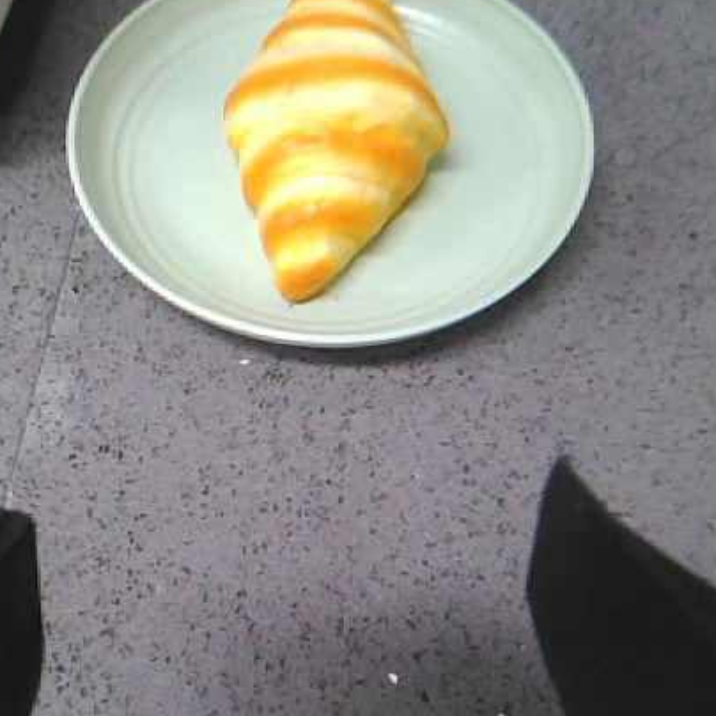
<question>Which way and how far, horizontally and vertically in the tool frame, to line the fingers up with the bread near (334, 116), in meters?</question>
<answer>0.021 right; 0.033 up</answer>
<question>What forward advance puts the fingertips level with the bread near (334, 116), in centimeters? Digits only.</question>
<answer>21.4</answer>
